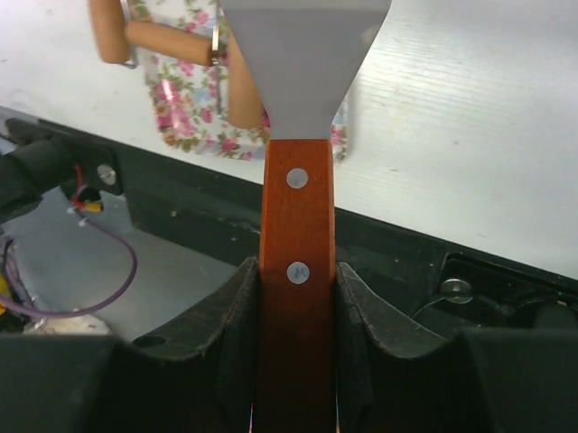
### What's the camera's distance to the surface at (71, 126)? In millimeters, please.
519

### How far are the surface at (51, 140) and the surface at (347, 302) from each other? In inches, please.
22

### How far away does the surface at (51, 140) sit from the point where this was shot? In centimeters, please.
52

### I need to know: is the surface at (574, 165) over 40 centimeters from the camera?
No

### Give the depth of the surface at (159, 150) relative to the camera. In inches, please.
18

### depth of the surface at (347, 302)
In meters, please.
0.10

